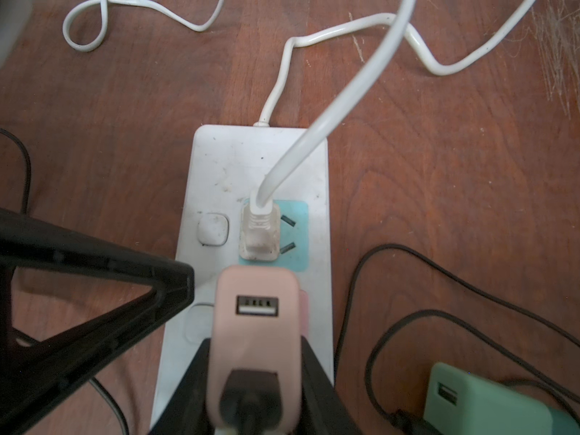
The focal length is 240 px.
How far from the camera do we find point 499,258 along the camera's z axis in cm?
15.9

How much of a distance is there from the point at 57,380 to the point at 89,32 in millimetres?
253

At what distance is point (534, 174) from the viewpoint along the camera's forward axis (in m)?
0.178

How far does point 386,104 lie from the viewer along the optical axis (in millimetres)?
187

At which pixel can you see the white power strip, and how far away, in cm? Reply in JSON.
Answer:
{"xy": [221, 169], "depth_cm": 13.3}

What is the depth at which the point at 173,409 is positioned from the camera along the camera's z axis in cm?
6.1

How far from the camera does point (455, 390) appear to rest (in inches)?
4.70

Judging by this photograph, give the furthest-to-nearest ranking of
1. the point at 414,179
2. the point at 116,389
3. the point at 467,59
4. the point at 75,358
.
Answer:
the point at 467,59, the point at 414,179, the point at 116,389, the point at 75,358

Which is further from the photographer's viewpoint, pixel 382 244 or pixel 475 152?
pixel 475 152

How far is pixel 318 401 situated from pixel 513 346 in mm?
136

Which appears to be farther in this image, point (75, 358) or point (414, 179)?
point (414, 179)

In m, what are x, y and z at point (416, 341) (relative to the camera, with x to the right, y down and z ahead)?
(0.067, 0.062, 0.142)

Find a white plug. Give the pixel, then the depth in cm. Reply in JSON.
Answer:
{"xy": [259, 233], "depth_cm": 11.1}

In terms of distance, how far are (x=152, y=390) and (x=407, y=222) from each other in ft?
0.559

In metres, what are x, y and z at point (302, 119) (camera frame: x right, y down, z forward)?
(0.008, -0.066, 0.178)

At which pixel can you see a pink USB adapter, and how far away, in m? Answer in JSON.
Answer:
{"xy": [251, 319], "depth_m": 0.070}

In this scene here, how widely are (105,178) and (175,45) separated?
0.119 meters

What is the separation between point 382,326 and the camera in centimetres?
14.2

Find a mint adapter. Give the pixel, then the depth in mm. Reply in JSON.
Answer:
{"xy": [477, 402], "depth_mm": 113}

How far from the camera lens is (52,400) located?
0.201ft

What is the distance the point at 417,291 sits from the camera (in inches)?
5.88
